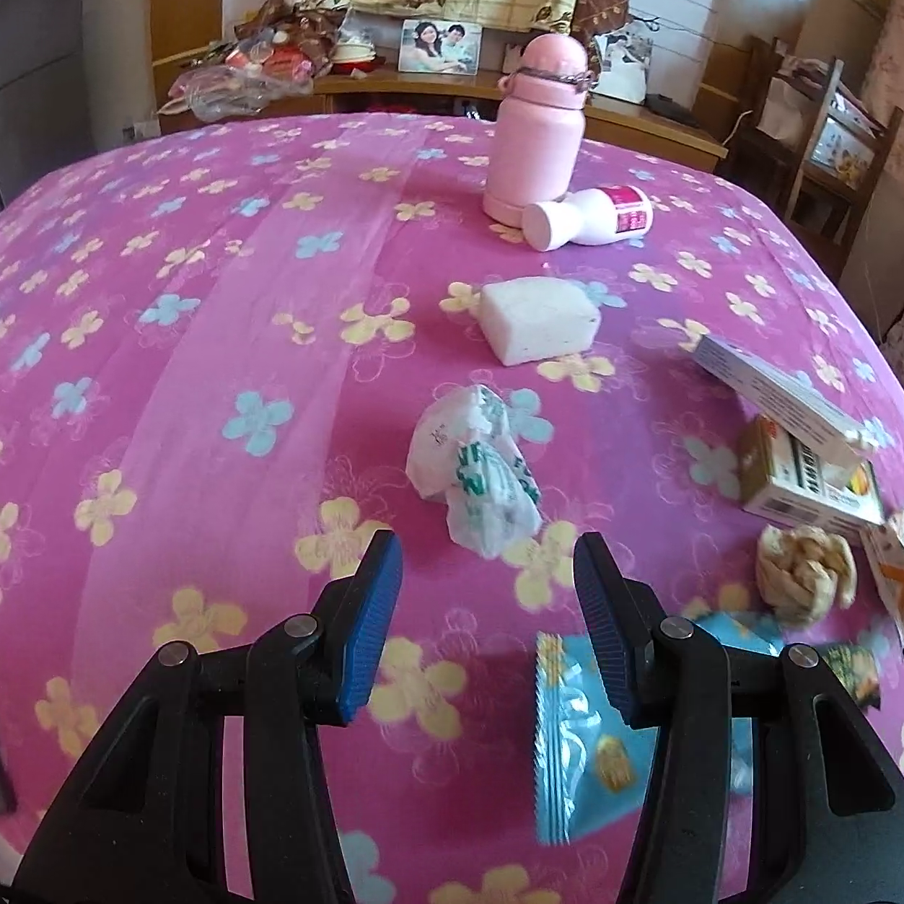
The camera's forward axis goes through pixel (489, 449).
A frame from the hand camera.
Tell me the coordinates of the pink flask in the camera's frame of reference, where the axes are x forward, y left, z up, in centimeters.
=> 25.6, -4.0, 23.9
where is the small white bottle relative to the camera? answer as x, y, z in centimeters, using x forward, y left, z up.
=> 30.7, -10.0, 17.7
